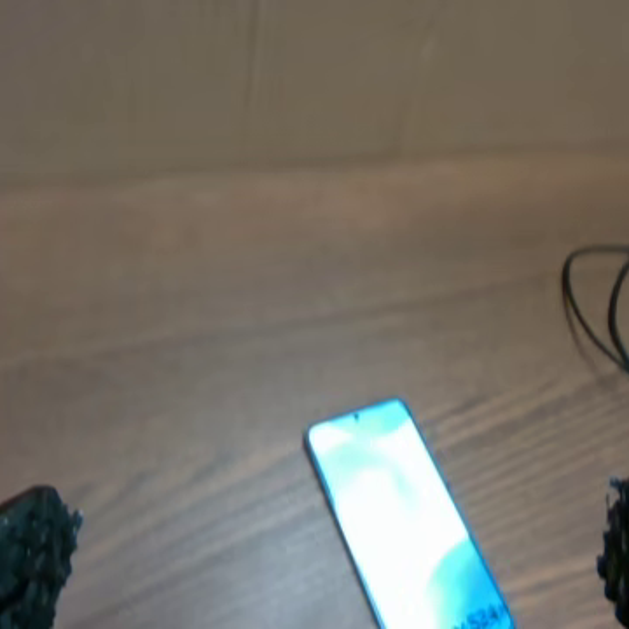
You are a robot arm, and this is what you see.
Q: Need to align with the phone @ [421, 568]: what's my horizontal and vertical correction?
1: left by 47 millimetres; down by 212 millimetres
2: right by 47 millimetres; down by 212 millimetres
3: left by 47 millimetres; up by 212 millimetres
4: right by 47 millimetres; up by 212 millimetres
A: 2
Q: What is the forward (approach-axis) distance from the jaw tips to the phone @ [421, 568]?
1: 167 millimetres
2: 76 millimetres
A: 1
